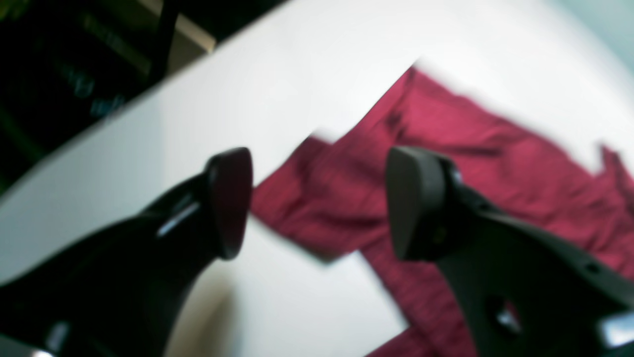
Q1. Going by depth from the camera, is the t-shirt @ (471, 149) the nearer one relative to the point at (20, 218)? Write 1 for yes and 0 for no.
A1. 0

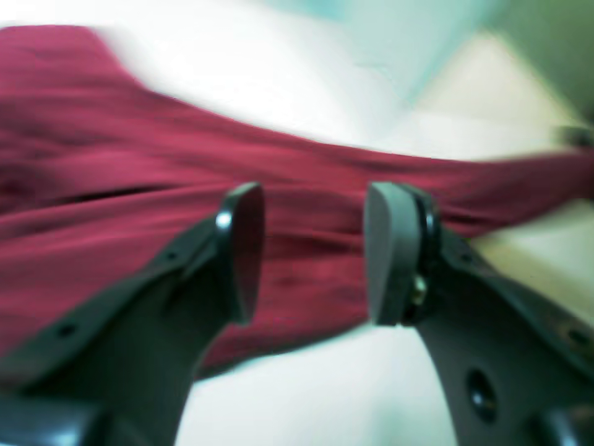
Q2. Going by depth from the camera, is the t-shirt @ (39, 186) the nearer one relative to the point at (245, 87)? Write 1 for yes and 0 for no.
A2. 1

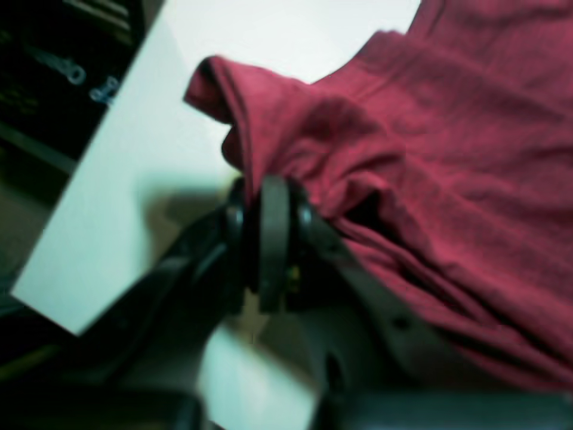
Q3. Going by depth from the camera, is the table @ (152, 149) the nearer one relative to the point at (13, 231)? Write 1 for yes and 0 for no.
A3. 1

